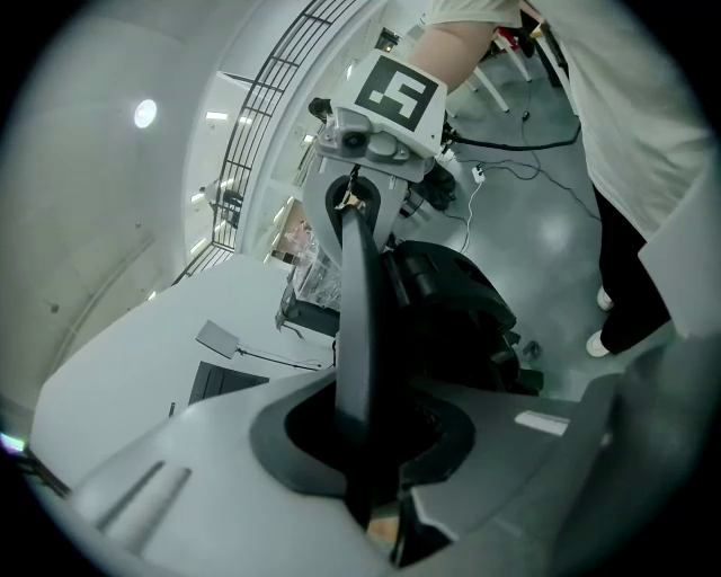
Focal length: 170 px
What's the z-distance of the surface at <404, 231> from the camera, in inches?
82.4

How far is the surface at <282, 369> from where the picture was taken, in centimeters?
157.0

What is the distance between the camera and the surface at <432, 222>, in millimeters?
1670

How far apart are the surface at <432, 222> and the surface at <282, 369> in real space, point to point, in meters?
2.212

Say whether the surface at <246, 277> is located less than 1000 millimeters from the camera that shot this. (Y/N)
N

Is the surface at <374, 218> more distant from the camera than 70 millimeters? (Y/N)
Y

